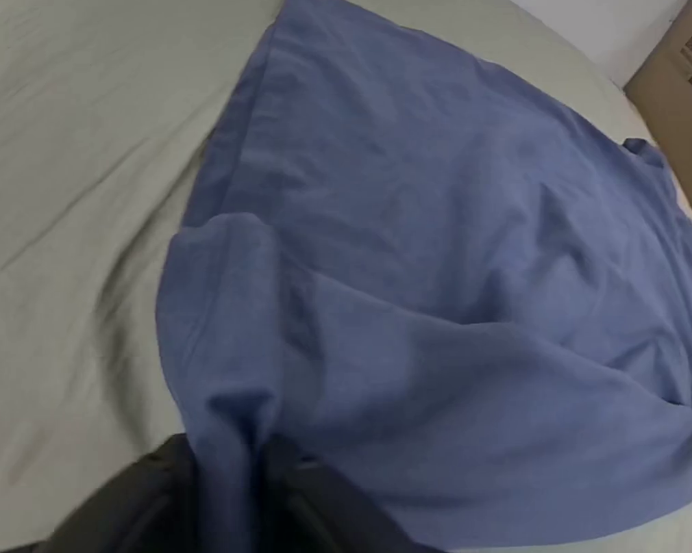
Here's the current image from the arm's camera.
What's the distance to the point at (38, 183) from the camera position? The point at (38, 183) sits about 11.9 cm away.
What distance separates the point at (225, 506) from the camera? Depth: 8.6 cm.
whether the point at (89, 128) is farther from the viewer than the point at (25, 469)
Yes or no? Yes
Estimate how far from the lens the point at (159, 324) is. The depth is 11.6 cm.
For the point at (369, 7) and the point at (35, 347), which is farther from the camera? The point at (369, 7) is further.
